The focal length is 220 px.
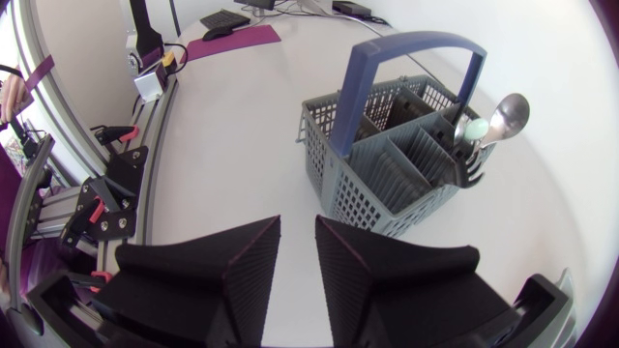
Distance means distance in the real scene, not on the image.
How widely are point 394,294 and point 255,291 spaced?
5.0cm

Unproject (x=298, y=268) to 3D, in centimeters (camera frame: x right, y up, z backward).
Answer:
(-0.3, -12.1, -23.1)

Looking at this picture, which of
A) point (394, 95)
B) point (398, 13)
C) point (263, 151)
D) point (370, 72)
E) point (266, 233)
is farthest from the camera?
point (398, 13)

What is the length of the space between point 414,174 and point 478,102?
0.523 m

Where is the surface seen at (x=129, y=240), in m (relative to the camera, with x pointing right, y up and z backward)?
(-0.217, -0.098, -0.203)

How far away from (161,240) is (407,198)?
307mm

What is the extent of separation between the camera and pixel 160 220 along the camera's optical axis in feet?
0.869

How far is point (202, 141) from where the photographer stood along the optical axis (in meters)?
0.361

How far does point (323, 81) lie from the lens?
476 mm

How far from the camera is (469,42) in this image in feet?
0.458

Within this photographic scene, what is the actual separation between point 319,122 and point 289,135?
0.402 ft

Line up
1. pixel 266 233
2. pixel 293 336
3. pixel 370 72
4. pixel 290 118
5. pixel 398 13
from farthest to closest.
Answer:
pixel 398 13
pixel 290 118
pixel 293 336
pixel 370 72
pixel 266 233

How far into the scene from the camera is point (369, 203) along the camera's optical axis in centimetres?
16.2

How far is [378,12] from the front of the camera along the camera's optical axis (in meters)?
0.871

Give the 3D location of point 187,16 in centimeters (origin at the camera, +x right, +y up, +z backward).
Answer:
(-138.7, 178.4, -198.2)

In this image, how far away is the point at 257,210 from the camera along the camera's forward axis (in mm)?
279

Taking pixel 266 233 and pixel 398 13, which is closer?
pixel 266 233

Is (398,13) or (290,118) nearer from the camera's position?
(290,118)

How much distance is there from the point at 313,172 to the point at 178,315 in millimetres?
248

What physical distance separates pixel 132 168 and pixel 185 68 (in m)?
0.458

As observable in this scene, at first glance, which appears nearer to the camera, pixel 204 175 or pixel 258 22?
pixel 204 175

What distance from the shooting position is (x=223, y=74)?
514 millimetres

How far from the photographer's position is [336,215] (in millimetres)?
241
